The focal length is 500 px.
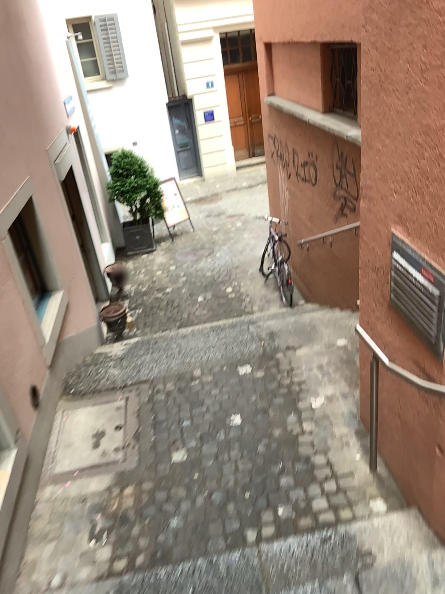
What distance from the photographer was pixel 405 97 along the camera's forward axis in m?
1.88

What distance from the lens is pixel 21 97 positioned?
450 centimetres

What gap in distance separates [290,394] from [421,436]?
4.75 feet

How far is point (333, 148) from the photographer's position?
4.66 meters

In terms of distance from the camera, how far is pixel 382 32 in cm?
201

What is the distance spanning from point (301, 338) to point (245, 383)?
30.3 inches

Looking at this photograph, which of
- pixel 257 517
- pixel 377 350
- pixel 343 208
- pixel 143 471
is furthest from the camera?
pixel 343 208

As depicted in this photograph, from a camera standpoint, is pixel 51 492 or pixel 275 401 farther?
pixel 275 401

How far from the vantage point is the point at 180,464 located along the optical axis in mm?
3188

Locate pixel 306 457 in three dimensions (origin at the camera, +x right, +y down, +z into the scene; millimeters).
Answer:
(524, 1031, 3078)

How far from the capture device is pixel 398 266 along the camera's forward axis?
2.15 meters

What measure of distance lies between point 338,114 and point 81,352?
3320 mm

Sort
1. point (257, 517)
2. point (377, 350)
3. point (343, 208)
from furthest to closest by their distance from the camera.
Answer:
point (343, 208) → point (257, 517) → point (377, 350)

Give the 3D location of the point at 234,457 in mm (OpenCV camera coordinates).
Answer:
(81, 1066, 3180)

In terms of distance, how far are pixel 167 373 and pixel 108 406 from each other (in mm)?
555

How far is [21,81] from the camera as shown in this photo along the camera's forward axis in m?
4.68

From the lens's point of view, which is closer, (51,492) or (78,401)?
(51,492)

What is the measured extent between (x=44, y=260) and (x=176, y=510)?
2.57 meters

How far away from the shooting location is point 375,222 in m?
2.45

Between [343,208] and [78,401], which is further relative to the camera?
[343,208]

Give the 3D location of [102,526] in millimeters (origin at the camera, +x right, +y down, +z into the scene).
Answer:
(-672, 1327, 2793)

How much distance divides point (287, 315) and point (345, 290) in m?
0.61

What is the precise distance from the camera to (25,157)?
4.37m
